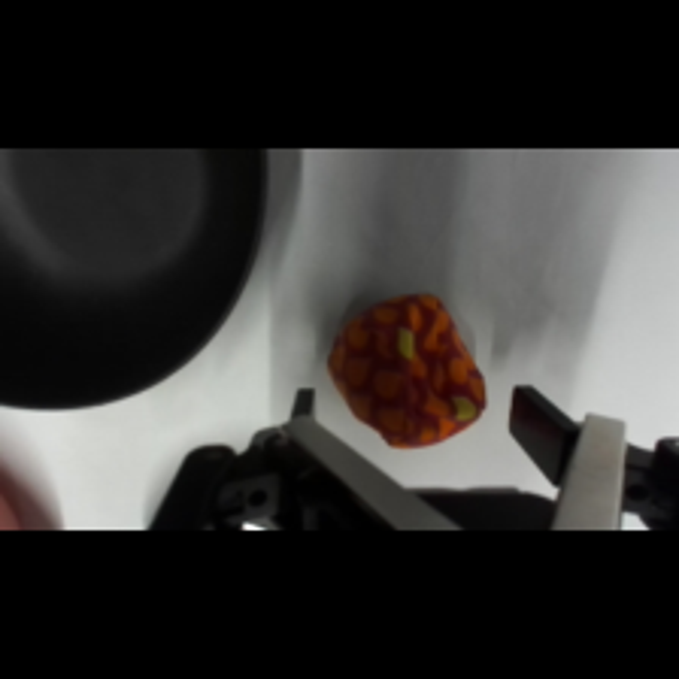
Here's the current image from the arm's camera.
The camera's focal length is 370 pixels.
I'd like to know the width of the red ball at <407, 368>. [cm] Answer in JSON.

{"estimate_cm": 5.2}

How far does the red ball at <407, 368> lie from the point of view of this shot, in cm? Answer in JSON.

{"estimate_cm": 14.2}

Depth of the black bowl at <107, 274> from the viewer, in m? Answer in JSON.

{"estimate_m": 0.173}

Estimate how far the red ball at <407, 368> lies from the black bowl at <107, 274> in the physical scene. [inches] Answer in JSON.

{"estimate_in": 5.7}

